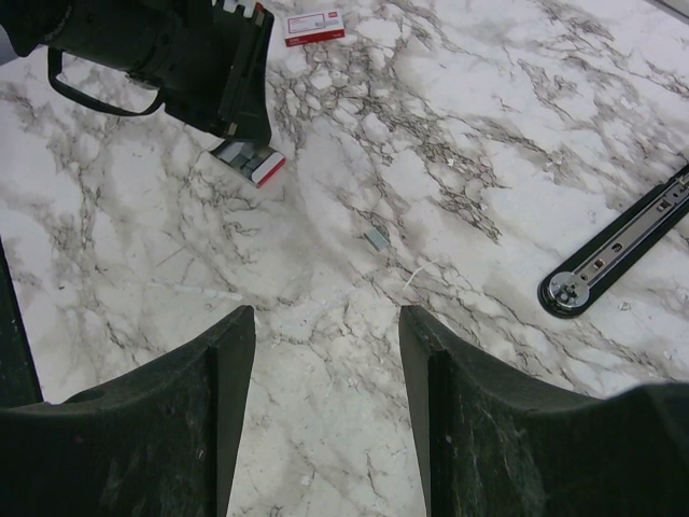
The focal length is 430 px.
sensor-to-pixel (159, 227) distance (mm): 395
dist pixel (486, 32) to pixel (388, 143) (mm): 187
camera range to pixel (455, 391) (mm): 80
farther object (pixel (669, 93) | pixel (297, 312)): pixel (669, 93)
